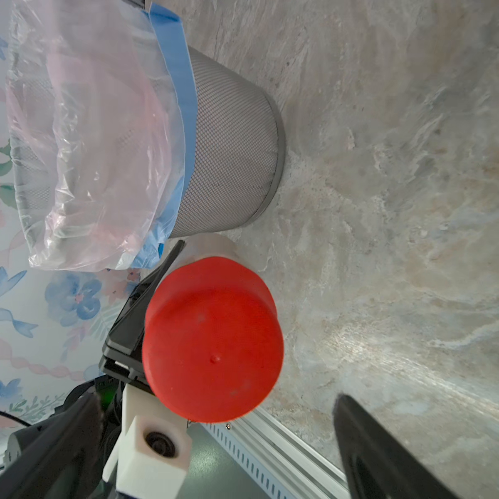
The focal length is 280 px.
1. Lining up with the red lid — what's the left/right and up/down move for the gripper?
Left: 3 mm / up: 1 mm
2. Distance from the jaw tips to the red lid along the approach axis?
About 24 mm
